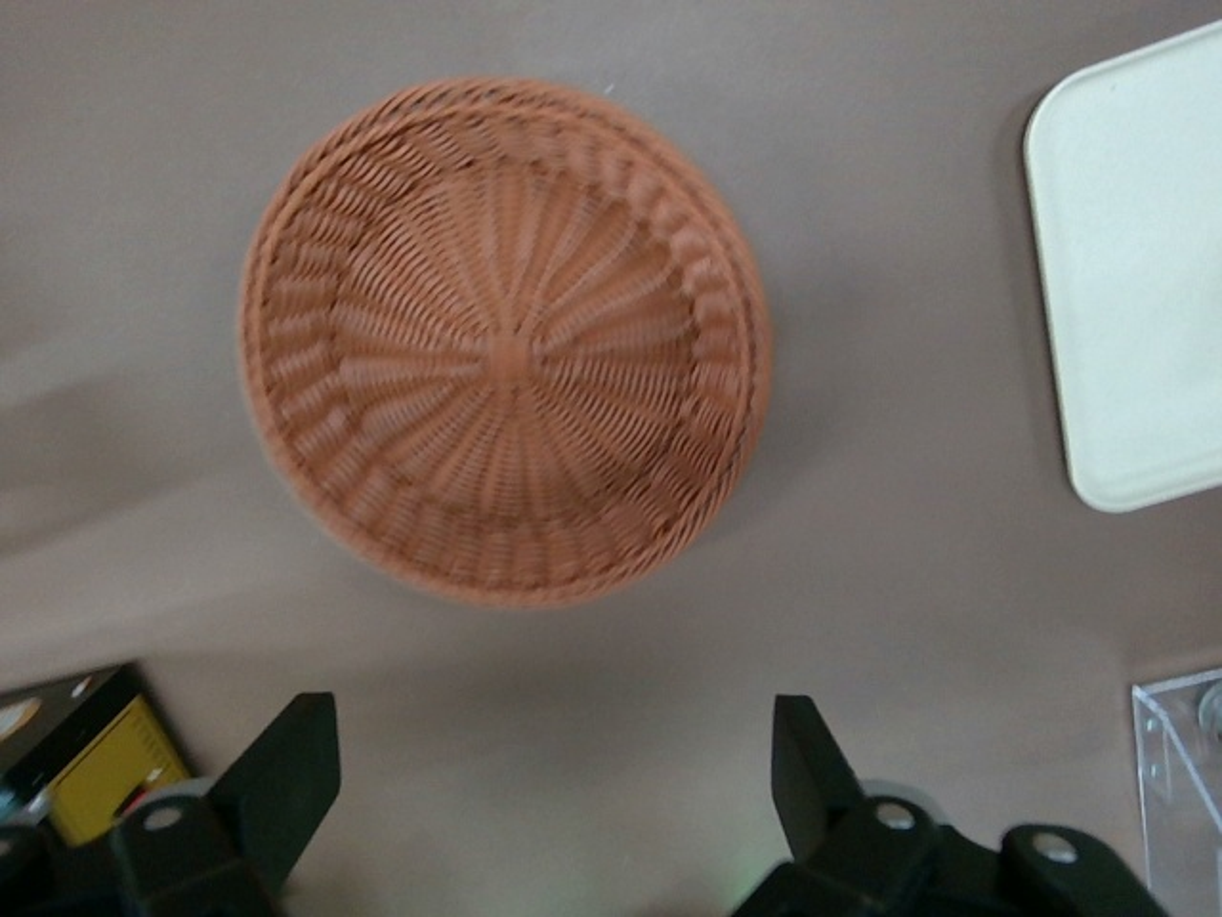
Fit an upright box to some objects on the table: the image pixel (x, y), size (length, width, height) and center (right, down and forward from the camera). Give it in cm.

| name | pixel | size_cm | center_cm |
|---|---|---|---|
| round woven basket | [506, 344] | [28.2, 28.0, 5.8] | [-5.8, -5.6, 43.2] |

